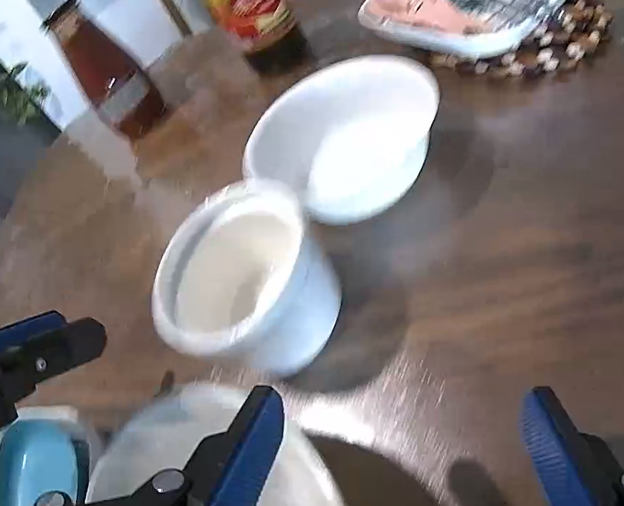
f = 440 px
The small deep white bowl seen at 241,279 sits 9.6 in from the camera.
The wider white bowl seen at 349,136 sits 11.3 in from the camera.
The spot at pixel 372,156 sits 10.8 in from the camera.
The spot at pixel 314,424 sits 7.9 in from the camera.
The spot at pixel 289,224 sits 8.1 in from the camera.
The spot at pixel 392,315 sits 8.5 in from the camera.
